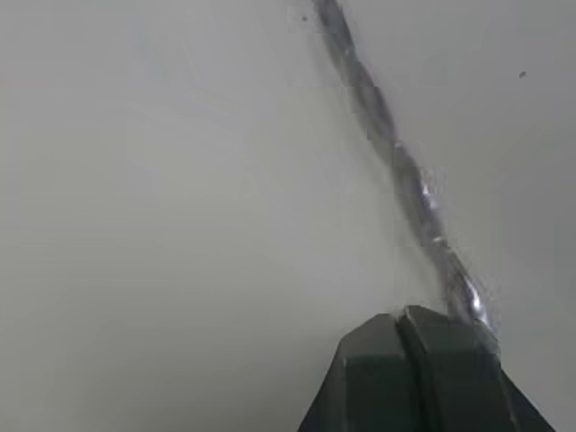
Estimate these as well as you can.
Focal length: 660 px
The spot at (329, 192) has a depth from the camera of 11.4 cm.
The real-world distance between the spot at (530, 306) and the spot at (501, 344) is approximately 0.8 cm.
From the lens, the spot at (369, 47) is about 12.0 cm away.
